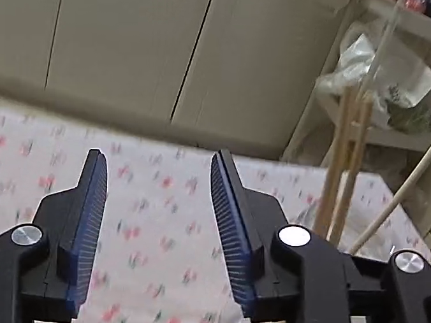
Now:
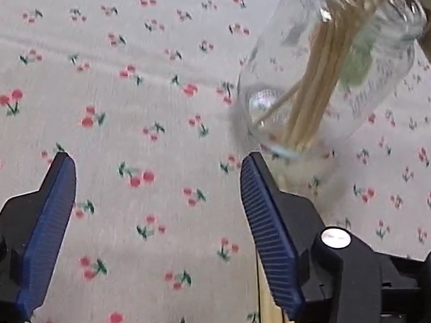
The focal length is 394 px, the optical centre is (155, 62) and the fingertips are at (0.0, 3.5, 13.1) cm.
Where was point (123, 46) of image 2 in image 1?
[107, 285]
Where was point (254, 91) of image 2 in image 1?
[236, 320]
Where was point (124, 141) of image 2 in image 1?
out of view
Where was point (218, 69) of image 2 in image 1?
[201, 300]
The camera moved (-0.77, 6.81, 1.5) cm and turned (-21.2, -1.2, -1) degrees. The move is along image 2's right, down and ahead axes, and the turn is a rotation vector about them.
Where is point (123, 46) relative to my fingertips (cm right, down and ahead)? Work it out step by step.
Same point in image 1: (107, 285)
Lens distortion: too large to triangulate
Estimated depth ≈ 26.5 cm
Right of the camera = (x - centre x) * depth / focal length = (123 - 155) * 26.5 / 394 = -2.2 cm
Down from the camera = (y - centre y) * depth / focal length = (46 - 62) * 26.5 / 394 = -1.1 cm
From the fingertips = (right, down, depth) - fingertips = (-2.2, -1.1, 26.5) - (0.0, 3.5, 13.1) = (-2.2, -4.6, 13.4) cm
Would closing now pinch that exact spot? no
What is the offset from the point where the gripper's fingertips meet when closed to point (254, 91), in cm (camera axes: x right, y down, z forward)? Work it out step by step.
Same point in image 1: (236, 320)
Lens distortion: too large to triangulate
Estimated depth ≈ 23.6 cm
Right of the camera ≈ 6.1 cm
Down from the camera ≈ 1.8 cm
From the fingertips = (right, down, depth) - fingertips = (6.1, 1.8, 23.6) - (0.0, 3.5, 13.1) = (6.1, -1.7, 10.5) cm
Would closing now pinch that exact spot? no
